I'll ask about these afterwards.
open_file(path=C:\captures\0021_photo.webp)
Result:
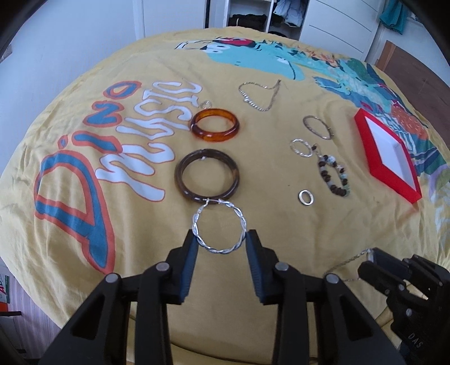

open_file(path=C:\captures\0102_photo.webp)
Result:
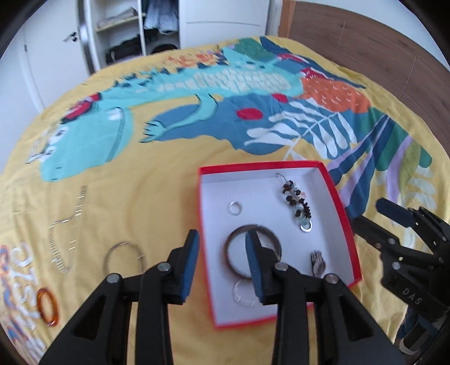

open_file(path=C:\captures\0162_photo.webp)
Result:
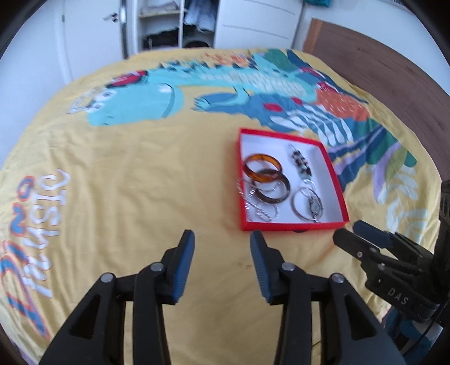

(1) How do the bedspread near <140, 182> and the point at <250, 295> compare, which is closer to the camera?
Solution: The point at <250, 295> is closer to the camera.
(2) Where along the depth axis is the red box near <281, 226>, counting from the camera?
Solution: Depth: 24.4 cm.
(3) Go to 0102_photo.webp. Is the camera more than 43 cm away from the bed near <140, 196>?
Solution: Nope
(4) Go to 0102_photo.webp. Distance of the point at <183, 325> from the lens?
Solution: Close to 15.6 cm.
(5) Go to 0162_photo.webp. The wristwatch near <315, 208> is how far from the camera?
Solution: About 29.2 cm from the camera.
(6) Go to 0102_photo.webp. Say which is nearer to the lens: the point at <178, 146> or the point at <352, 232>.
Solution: The point at <352, 232> is nearer the lens.
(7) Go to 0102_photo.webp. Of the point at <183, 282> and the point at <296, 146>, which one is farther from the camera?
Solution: The point at <296, 146> is farther.
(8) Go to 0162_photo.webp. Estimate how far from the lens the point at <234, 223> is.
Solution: 26.4 cm or so.
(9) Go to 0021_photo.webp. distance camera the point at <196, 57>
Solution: Approximately 40.7 cm.
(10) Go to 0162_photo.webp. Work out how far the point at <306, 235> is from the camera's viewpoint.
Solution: Its depth is about 26.2 cm.
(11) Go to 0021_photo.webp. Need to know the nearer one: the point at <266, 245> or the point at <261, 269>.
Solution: Pretty sure it's the point at <261, 269>.
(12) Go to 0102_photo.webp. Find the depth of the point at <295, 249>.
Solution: About 21.5 cm from the camera.
